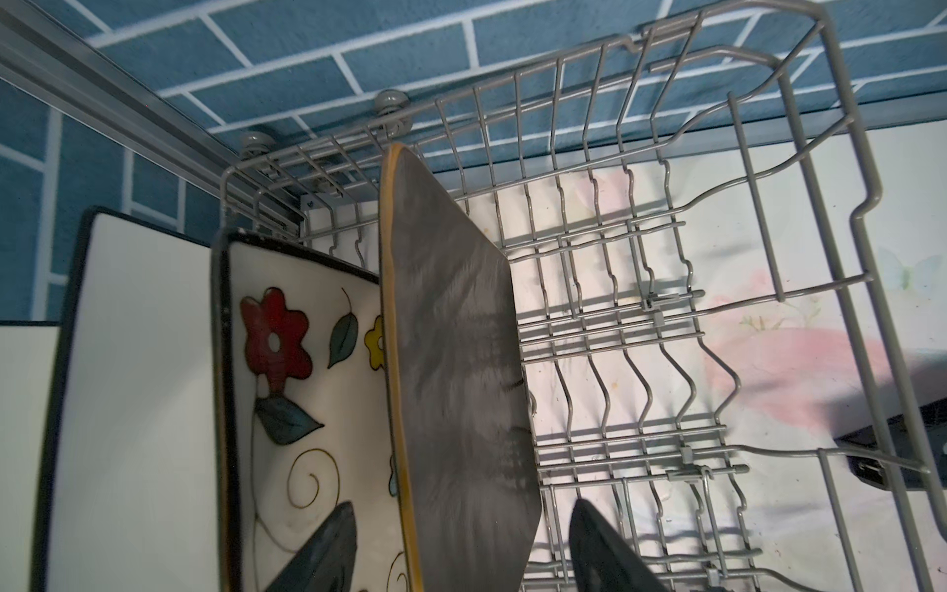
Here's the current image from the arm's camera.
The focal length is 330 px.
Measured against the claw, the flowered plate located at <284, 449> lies left.
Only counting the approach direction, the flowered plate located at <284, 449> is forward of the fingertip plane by 3 centimeters.
